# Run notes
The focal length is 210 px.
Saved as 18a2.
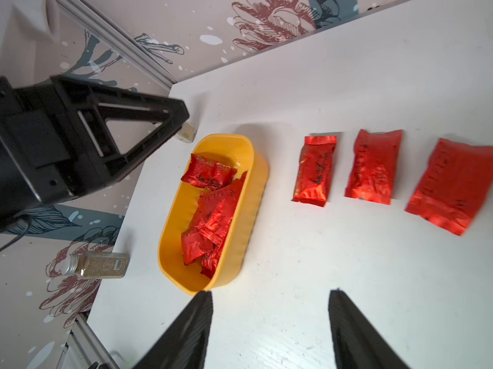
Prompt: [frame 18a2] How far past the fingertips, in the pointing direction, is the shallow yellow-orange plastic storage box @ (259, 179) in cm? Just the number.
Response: 24.6

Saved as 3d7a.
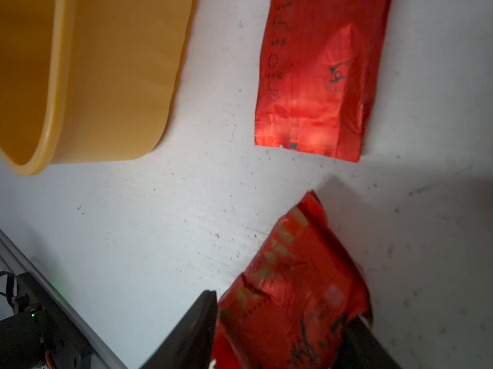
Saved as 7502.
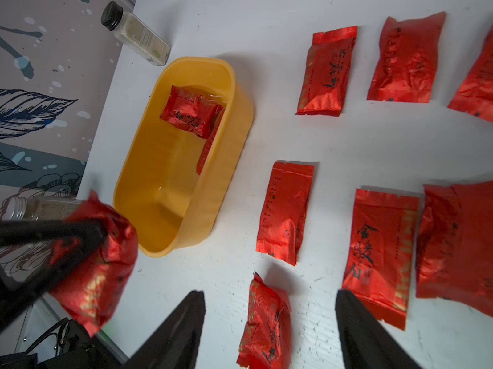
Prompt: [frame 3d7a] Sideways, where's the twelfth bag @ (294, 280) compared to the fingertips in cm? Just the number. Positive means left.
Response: -1.0

